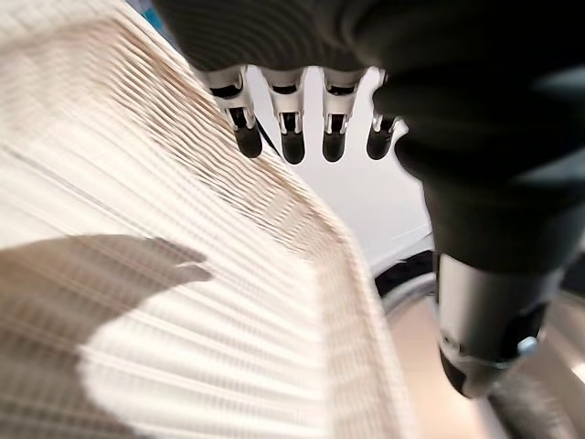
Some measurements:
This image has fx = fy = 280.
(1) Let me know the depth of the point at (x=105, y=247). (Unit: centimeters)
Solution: Roughly 17.5 centimeters
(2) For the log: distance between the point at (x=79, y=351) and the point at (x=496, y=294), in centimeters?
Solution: Roughly 17.5 centimeters
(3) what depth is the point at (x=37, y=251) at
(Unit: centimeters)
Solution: Roughly 14.5 centimeters
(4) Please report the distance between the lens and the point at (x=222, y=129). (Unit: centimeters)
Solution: Roughly 25.5 centimeters
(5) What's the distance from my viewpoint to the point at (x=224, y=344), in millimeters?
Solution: Roughly 220 millimeters
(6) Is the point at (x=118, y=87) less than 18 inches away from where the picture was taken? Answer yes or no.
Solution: Yes
